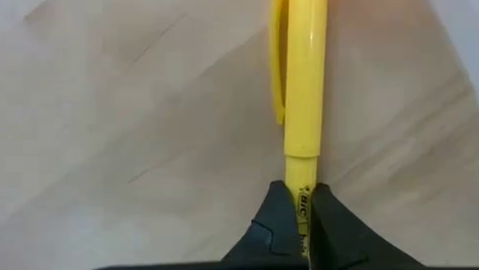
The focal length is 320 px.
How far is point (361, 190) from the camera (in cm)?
9.8
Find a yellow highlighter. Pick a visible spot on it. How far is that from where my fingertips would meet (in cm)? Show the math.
Where the fingertips would meet: at (308, 203), depth: about 11.0 cm
Yellow highlighter: at (303, 92), depth: about 8.7 cm
Ahead = object depth - fingertip depth = 8.7 - 11.0 = -2.3 cm
Right of the fingertips: about -0.3 cm
Down from the fingertips: about -3.4 cm
Total distance = sqrt(ahead^2 + right^2 + down^2) = sqrt((-2.3)^2 + (-0.3)^2 + (-3.4)^2) = 4.1 cm
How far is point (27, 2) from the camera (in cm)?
8.4
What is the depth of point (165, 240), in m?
0.101
